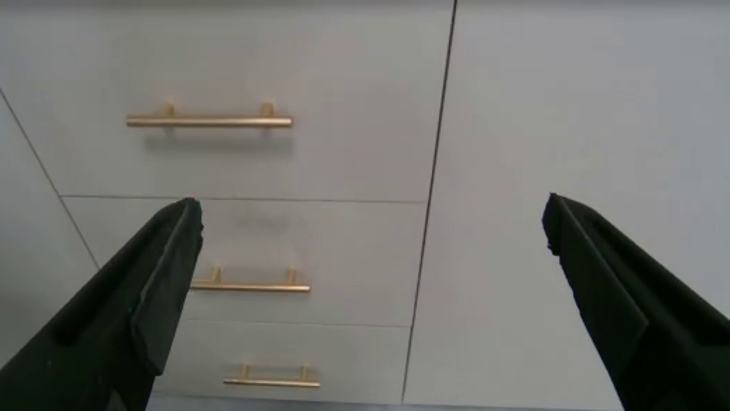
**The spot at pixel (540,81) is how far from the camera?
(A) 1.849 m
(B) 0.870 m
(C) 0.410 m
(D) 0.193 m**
(C)

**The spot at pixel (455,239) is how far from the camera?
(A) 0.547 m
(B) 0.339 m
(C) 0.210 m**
(A)

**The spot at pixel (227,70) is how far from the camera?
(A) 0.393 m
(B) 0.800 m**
(A)

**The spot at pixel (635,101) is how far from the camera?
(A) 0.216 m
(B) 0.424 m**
(B)

